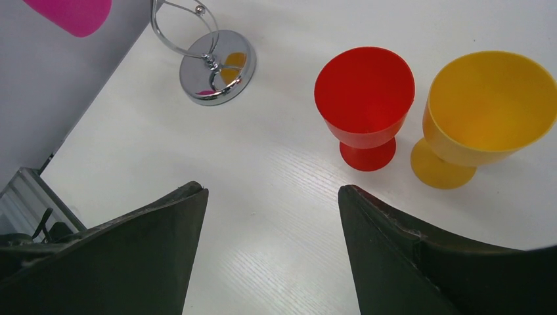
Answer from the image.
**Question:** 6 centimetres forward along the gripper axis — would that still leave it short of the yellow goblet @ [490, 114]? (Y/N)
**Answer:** Y

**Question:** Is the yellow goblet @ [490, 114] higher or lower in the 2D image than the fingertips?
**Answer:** higher

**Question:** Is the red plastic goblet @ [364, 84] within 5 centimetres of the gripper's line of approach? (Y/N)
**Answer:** N

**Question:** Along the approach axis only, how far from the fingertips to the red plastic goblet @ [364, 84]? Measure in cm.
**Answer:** 14.6 centimetres

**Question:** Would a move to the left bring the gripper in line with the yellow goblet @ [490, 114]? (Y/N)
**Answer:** N

